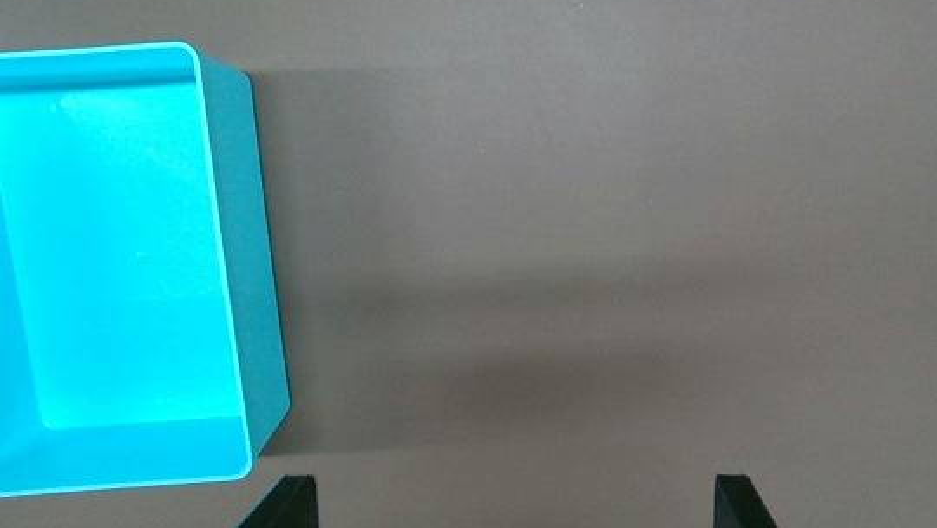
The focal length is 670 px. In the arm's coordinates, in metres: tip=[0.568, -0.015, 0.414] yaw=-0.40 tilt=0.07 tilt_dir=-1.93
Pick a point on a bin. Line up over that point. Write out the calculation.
Bin: at (245, 259)
Going straight down, the gripper lands at: (547, 227)
Error right in the picture ≈ -0.230 m
Error up in the picture ≈ -0.013 m
Picture right, in the arm's axes = (cos(yaw), sin(yaw)) = (cos(-0.40), sin(-0.40)) = (0.921, -0.389)
Picture up, in the arm's axes = (-sin(yaw), cos(yaw)) = (0.389, 0.921)
Move = error right × picture right + error up × picture up = -0.230 × (0.921, -0.389) + (-0.013) × (0.389, 0.921) = (-0.217, 0.077) m
New position = tip + move = (0.568, -0.015) + (-0.217, 0.077) = (0.351, 0.062) m
Length of the move = √((-0.217)² + 0.077²) = 0.230 m
Lined up to begin with (within 0.02 m)? 0.230 ≥ 0.02, so no
